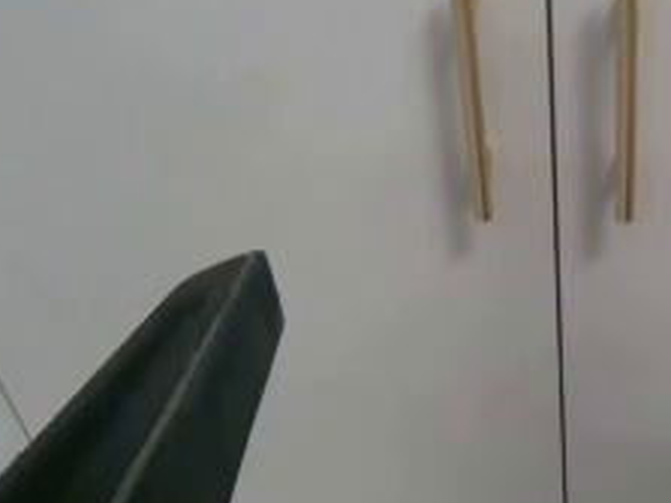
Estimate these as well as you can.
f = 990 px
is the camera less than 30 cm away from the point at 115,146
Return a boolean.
false

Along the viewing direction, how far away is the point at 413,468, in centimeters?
approximately 67.0 cm

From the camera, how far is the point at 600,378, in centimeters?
approximately 58.8 cm

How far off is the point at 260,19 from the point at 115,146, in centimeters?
approximately 11.6 cm

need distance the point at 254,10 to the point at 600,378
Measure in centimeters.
approximately 29.5 cm

